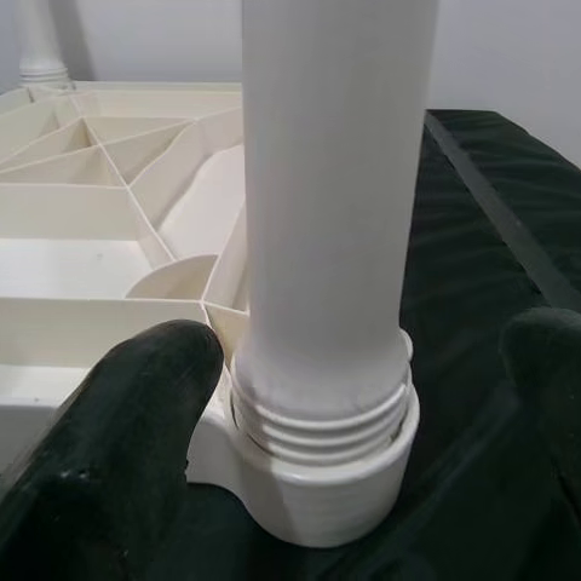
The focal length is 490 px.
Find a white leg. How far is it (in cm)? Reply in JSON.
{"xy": [44, 67], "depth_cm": 57.1}
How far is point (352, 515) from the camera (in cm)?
11.9
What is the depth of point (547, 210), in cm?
32.5
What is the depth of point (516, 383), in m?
0.097
